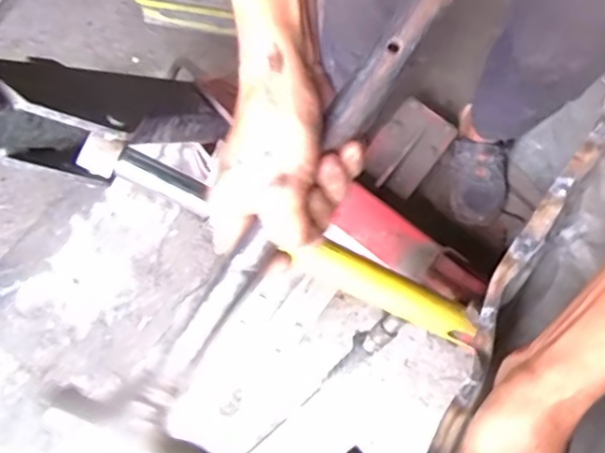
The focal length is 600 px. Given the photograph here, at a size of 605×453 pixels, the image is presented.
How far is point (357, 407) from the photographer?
1.140 meters

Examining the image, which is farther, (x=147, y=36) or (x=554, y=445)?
(x=147, y=36)

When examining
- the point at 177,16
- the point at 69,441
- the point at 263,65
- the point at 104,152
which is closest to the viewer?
the point at 263,65

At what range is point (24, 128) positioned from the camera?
2.167 feet

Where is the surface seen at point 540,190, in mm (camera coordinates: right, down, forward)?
(473, -72, 1196)

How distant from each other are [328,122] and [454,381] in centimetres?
88.6

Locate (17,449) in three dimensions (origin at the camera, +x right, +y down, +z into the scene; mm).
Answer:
(-517, 405, 1092)

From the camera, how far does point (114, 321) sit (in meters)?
1.140

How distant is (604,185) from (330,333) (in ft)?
2.304

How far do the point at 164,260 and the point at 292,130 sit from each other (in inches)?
34.57

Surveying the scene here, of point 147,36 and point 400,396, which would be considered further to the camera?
point 147,36

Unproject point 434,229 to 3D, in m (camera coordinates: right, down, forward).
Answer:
(0.252, 0.006, 1.145)

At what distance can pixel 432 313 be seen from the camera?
2.731 ft

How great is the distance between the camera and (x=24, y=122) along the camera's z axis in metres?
0.654

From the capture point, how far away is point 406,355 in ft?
3.754

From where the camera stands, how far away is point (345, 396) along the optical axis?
1148 millimetres

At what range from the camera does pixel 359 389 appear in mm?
1149

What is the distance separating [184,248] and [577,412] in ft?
3.044

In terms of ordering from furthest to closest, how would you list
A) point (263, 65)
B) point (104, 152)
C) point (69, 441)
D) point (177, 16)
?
point (177, 16) → point (69, 441) → point (104, 152) → point (263, 65)

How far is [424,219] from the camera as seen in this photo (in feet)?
3.745

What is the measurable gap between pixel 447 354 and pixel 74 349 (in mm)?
704

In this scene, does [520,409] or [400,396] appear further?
[400,396]

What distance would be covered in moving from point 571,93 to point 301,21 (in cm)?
57.6
